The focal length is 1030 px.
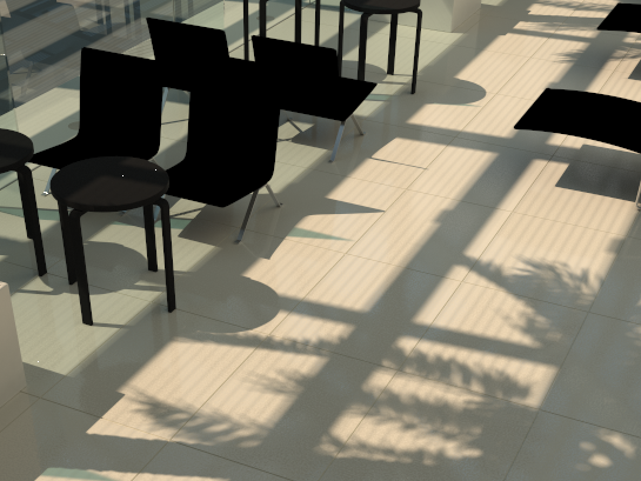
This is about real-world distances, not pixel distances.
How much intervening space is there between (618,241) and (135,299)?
3336 mm

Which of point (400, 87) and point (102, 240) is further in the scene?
point (400, 87)

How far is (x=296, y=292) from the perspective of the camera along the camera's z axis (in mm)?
6552

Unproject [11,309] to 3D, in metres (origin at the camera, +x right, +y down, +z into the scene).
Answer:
(-1.61, 0.36, 5.33)

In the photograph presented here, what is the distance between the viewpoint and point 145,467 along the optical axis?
498 centimetres

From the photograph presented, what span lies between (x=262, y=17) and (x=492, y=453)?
5.58 m

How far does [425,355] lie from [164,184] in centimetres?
180

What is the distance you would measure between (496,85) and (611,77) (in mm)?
1151

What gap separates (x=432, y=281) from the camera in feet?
22.1

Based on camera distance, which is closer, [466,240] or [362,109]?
[466,240]

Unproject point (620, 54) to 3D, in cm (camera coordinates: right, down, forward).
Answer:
(297, -179, 1085)

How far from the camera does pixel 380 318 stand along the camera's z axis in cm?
631

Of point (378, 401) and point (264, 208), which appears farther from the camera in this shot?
point (264, 208)

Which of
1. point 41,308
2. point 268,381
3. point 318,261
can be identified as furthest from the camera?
point 318,261

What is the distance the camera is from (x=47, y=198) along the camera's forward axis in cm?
766

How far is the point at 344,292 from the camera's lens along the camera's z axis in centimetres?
657

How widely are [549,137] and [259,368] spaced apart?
415 cm

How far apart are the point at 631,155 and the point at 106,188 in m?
4.56

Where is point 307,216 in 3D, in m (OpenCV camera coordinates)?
(-0.09, -0.16, 7.49)

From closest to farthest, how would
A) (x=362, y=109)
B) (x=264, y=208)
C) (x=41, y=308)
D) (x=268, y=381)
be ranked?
1. (x=268, y=381)
2. (x=41, y=308)
3. (x=264, y=208)
4. (x=362, y=109)

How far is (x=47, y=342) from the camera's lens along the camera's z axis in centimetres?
596

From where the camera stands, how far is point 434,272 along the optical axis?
22.4 feet

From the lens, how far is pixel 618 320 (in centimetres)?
636
